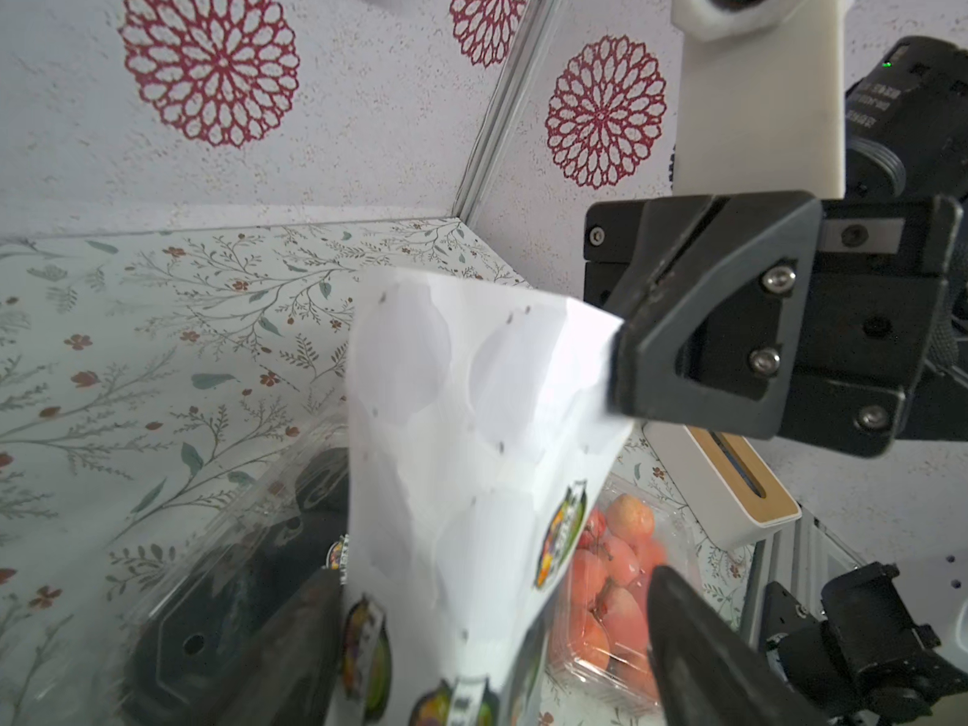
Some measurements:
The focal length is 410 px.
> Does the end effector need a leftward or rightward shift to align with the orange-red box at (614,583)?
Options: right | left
right
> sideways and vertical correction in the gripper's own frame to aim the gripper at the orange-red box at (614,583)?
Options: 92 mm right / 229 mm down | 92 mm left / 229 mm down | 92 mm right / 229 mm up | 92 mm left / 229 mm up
92 mm right / 229 mm down
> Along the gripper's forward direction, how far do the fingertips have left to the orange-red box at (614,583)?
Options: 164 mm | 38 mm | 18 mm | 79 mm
164 mm
